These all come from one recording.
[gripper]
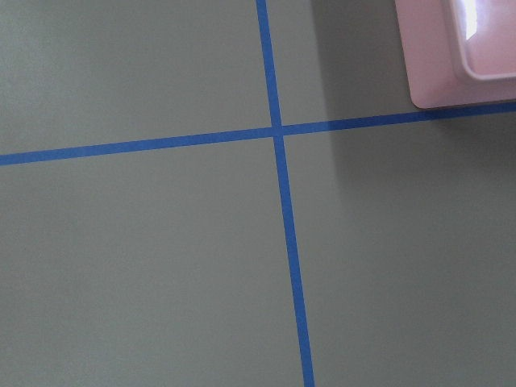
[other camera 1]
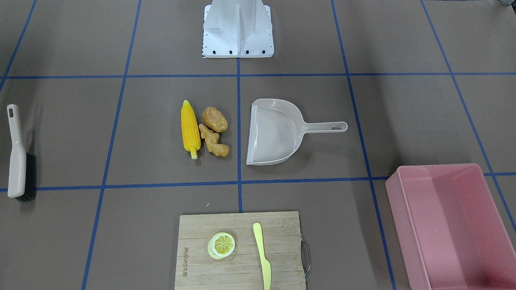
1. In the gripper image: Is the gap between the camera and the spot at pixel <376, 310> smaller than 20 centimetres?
No
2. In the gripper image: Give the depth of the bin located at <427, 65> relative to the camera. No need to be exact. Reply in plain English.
The bin located at <427, 65> sits 33 centimetres from the camera.
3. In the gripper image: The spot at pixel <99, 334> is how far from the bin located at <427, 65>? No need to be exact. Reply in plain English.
Straight-line distance, the bin located at <427, 65> to the spot at pixel <99, 334>: 38 centimetres.
